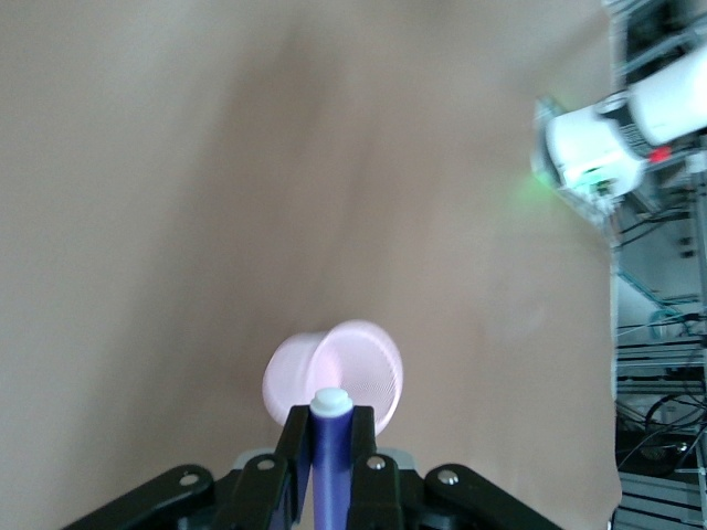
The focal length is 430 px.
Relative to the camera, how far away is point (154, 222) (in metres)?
0.38

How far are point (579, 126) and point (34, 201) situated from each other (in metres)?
0.80

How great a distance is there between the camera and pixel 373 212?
1.728 feet

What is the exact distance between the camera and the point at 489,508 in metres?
0.10

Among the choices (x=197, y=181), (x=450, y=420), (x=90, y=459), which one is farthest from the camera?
(x=450, y=420)

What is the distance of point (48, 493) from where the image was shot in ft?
0.98

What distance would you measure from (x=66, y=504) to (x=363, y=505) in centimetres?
31.9

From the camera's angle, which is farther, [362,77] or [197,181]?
[362,77]

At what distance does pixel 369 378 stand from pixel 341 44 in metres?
0.43

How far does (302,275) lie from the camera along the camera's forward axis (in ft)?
1.48

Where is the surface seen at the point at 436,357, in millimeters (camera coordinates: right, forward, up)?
(100, 533, -109)

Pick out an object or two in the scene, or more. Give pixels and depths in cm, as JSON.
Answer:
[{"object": "dark purple pen", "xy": [329, 458], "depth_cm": 14.8}]

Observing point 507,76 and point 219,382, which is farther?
point 507,76

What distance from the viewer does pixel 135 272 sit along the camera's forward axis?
363 mm

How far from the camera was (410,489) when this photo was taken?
4.45 inches

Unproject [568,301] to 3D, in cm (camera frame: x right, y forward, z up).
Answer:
(36.1, 72.8, -5.5)

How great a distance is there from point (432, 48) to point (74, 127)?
527mm

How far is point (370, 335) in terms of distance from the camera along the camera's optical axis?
39.5 cm
